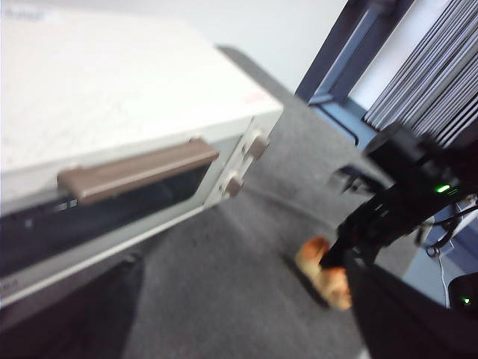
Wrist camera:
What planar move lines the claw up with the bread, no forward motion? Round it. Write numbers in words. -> Right: four inches; down: eight inches
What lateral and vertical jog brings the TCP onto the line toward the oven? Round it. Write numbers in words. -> Left: four inches; up: two inches
